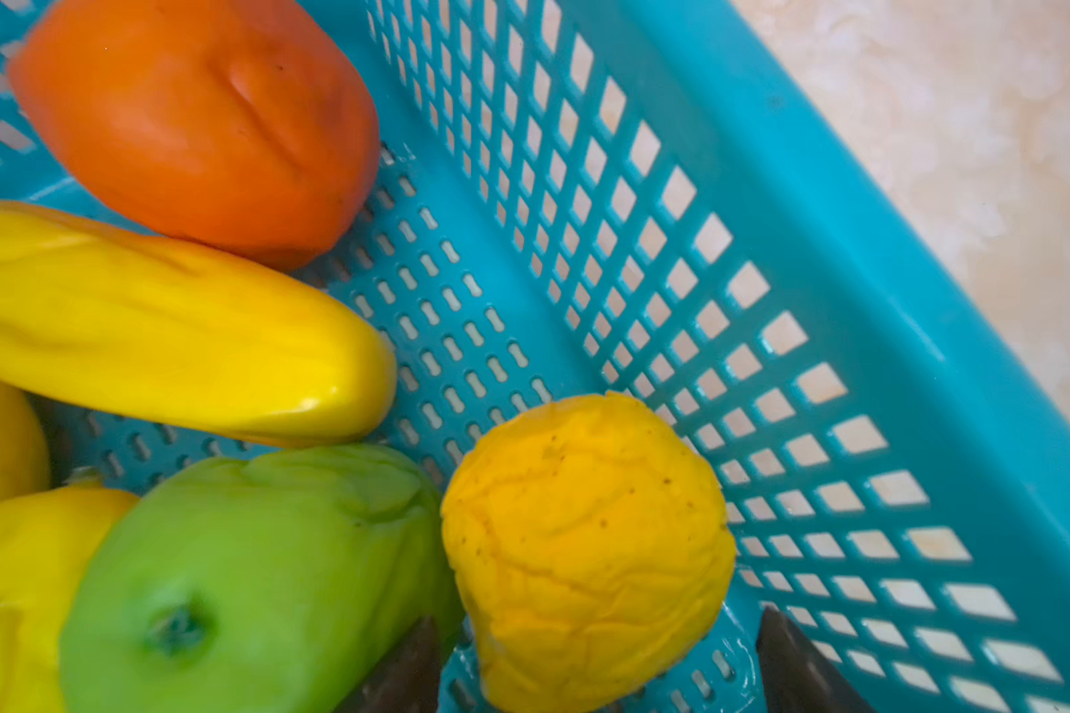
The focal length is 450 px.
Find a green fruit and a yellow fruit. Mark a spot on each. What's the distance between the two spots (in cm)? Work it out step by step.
Green fruit: at (269, 572), depth ≈ 7.2 cm
Yellow fruit: at (589, 544), depth ≈ 8.3 cm
Difference in the image plane ≈ 5.1 cm
Depth difference = 8.3 - 7.2 = 1.1 cm
Straight-line distance = sqrt(difference in the image plane^2 + depth difference^2) = sqrt(5.1^2 + 1.1^2) = 5.2 cm
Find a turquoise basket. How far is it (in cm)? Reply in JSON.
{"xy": [625, 224], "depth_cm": 10.5}
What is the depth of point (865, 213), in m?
0.07
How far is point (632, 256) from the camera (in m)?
0.11
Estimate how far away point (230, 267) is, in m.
0.11
